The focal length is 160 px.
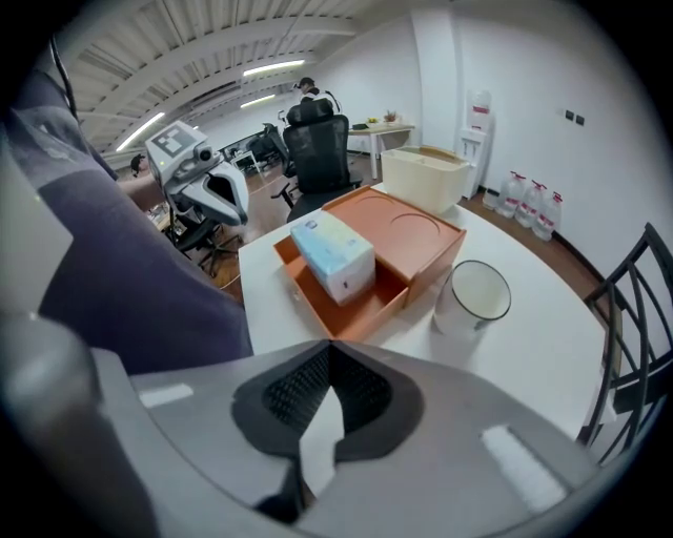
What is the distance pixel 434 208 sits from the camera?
342mm

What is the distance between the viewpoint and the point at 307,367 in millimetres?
78

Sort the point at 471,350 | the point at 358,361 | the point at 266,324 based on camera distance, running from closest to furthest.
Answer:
the point at 358,361
the point at 471,350
the point at 266,324

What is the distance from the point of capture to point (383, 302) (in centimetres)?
25.0

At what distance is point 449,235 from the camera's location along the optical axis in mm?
228

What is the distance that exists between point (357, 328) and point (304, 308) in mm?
104

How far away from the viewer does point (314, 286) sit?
29.6cm

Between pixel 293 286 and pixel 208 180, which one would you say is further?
pixel 293 286

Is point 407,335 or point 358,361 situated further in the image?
point 407,335

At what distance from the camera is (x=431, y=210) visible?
0.35 meters

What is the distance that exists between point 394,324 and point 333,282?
12.4cm

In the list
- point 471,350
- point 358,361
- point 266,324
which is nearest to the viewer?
point 358,361

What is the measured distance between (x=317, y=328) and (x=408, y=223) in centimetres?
24.2

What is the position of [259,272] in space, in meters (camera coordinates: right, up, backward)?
(-0.186, -0.018, -0.358)

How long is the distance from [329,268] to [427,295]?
18.3 cm

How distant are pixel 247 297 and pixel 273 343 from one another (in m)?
0.13

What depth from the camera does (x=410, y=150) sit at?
390mm

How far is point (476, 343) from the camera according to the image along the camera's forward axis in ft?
0.61

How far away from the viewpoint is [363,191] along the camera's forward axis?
1.154 feet

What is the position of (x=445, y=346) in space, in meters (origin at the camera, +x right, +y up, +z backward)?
(0.165, -0.123, -0.199)

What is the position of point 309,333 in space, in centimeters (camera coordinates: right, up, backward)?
(-4.6, -11.4, -25.1)

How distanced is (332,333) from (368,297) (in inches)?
3.25
